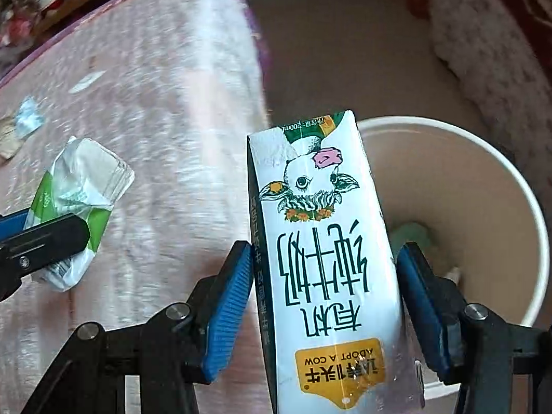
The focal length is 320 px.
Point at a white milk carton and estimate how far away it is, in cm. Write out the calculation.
Pixel: (322, 267)
Endpoints: (255, 287), (394, 260)
Apparent span = √((394 - 255)² + (287 - 260)²) = 142 px
True span ≈ 4.5 cm
Depth = focal length × true span / apparent span = 320 × 4.5 / 142 = 10.1 cm
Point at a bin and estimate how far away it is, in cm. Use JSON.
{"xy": [473, 195], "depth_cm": 32.7}
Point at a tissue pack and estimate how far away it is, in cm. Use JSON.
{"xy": [76, 195], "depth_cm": 11.2}
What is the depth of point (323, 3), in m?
1.217
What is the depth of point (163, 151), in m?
0.236
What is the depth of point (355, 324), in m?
0.086
